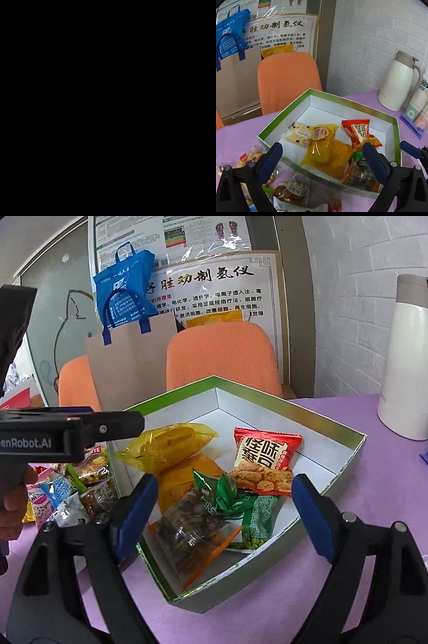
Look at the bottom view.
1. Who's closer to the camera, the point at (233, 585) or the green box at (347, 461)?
It's the point at (233, 585).
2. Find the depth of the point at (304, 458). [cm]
Somewhere near 24.0 cm.
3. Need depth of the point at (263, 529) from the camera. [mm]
Somewhere near 152 mm.
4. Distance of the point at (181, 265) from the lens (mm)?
Roughly 691 mm from the viewpoint.
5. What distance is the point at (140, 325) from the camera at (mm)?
Close to 659 mm.
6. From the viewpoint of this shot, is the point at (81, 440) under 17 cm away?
Yes.
